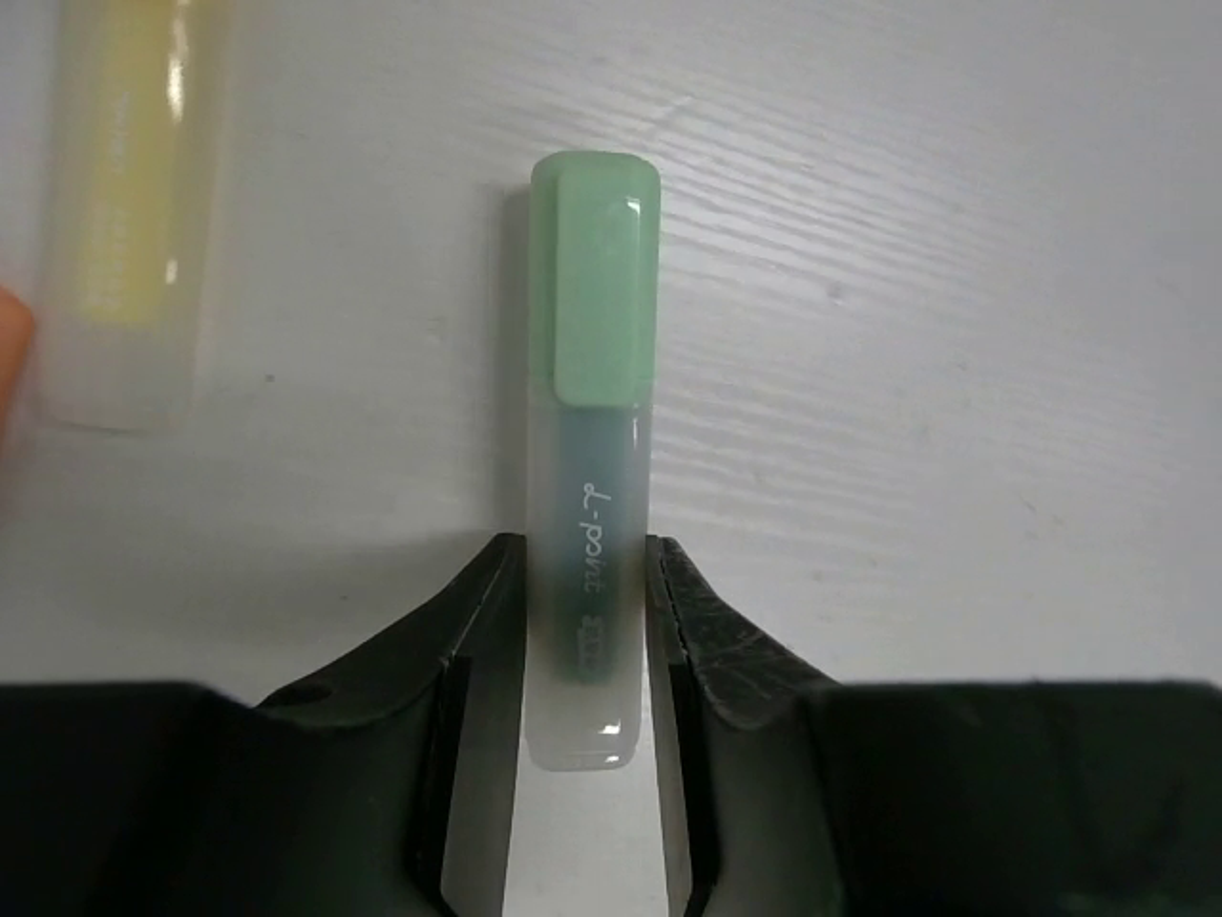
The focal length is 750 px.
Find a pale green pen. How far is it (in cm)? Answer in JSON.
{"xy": [596, 201], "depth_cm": 12.9}
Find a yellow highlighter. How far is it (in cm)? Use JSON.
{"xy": [138, 119], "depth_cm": 13.0}
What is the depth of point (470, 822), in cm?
8.6
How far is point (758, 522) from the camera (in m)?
0.17
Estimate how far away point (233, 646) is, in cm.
15.1
